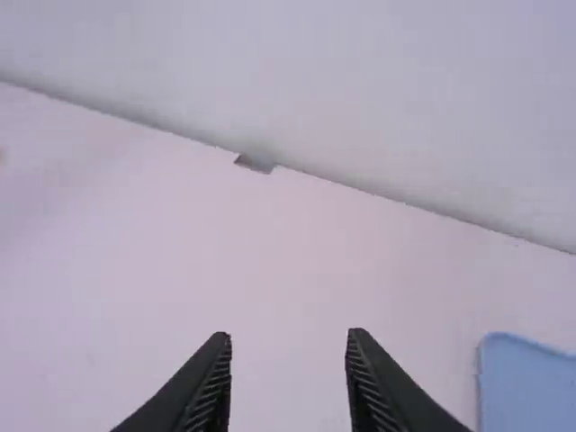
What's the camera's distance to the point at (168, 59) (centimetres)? 57.2 centimetres
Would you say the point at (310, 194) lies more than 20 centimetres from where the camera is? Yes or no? yes
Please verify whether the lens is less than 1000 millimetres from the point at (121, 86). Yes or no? yes
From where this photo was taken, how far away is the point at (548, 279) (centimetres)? 48.8 centimetres
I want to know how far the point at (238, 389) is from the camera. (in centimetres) 34.5 centimetres
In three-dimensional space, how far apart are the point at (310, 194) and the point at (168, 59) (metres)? 0.320 metres
